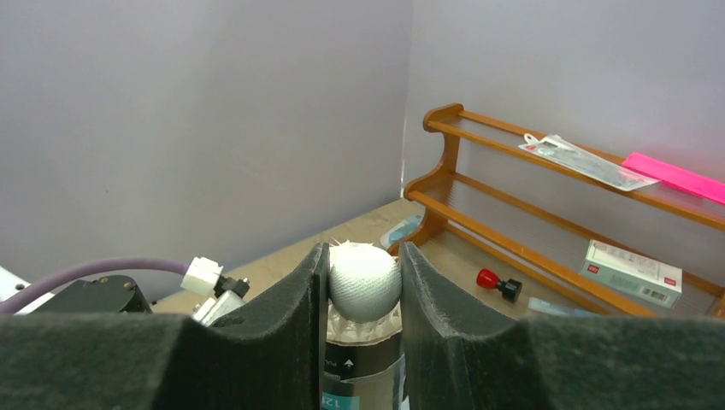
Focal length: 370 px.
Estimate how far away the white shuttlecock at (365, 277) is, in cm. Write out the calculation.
True size ≈ 2.7 cm
Edge pixels: (365, 243), (365, 321)
Size in pixels = 321 - 243 = 78 px
Depth = focal length * true size / size in pixels = 370 * 2.7 / 78 = 12.8 cm
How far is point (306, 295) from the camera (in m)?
0.09
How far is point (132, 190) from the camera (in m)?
0.63
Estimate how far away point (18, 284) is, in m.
0.29
